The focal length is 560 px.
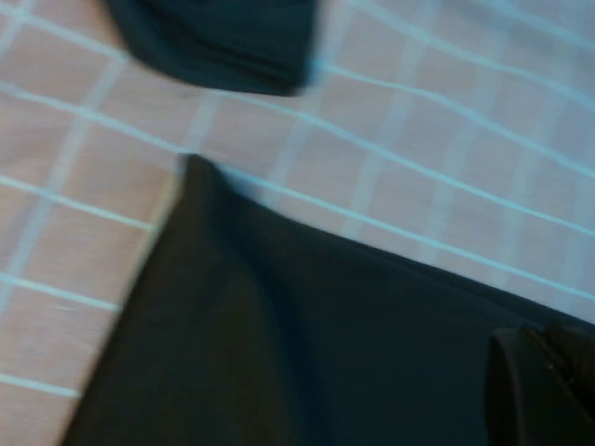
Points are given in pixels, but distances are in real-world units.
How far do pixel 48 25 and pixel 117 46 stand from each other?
3.0cm

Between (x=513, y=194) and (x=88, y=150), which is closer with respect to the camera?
(x=88, y=150)

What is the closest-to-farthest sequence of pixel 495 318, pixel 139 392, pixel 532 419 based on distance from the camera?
1. pixel 532 419
2. pixel 139 392
3. pixel 495 318

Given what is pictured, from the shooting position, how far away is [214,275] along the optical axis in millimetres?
261

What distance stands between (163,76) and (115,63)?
2.2 centimetres

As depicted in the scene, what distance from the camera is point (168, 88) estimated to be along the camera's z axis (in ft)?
0.882

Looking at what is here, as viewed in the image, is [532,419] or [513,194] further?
[513,194]

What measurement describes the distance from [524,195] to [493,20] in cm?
10.4

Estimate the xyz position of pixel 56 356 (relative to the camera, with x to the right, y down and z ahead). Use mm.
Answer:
(-102, 56, 243)

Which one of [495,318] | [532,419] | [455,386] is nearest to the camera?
[532,419]

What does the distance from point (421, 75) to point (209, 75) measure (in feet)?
0.382

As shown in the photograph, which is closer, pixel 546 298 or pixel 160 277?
pixel 160 277

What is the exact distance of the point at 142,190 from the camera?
10.26 inches

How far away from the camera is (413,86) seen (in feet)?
1.000

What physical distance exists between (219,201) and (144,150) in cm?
4.1

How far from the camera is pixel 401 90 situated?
0.993 ft

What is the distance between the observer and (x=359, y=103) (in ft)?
0.969

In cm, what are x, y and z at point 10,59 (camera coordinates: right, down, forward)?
(-12.4, -7.1, 25.3)

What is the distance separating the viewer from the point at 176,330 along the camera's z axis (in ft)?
0.836

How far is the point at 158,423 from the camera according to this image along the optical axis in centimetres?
24.8

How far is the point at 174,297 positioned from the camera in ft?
0.842

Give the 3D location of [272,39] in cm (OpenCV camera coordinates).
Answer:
(-1.2, -8.9, 27.5)

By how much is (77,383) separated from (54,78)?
13.4 cm
